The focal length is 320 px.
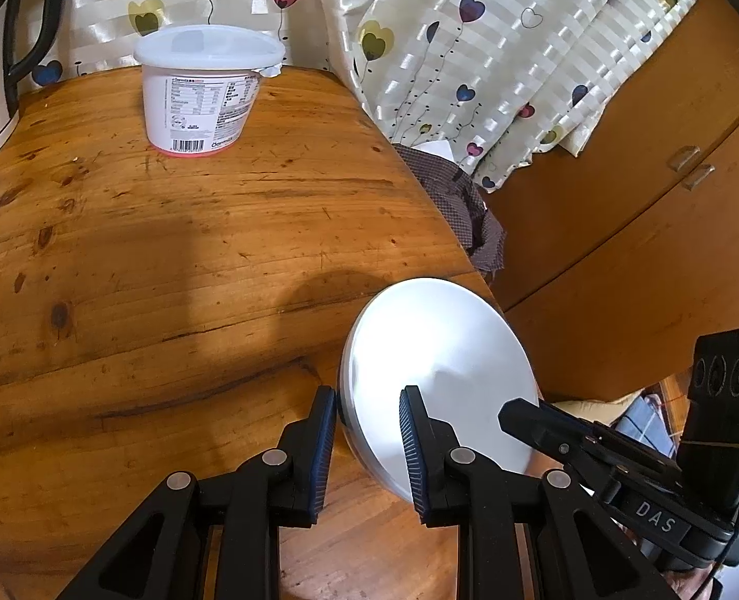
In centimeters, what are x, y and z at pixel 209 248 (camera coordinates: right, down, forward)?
(-9.8, -3.3, 17.8)

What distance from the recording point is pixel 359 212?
25.3 centimetres

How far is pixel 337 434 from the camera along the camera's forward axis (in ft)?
0.518

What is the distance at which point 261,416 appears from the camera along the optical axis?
0.482 ft

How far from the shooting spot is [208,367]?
14.6 centimetres

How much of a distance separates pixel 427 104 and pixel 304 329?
661mm

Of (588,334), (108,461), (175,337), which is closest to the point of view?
(108,461)

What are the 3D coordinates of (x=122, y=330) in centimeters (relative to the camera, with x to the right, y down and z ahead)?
(-13.0, 1.4, 13.1)

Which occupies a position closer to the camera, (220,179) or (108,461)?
(108,461)

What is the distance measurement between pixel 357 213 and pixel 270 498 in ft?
0.729

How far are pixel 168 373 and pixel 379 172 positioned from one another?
0.832ft

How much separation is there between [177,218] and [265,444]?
0.150 m

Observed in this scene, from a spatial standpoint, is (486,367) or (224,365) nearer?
(224,365)

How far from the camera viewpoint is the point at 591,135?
58.8 cm

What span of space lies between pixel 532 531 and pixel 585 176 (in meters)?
0.862

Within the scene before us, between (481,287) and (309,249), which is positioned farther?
(481,287)

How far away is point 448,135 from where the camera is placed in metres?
0.721

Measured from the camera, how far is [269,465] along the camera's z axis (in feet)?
0.238

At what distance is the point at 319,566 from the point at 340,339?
0.430 ft

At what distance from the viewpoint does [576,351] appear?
29.95 inches

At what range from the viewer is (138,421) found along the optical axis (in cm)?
11.5

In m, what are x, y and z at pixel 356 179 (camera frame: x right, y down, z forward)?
(-0.011, -0.110, 0.275)

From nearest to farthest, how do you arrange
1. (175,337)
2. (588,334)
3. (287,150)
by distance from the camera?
(175,337), (287,150), (588,334)
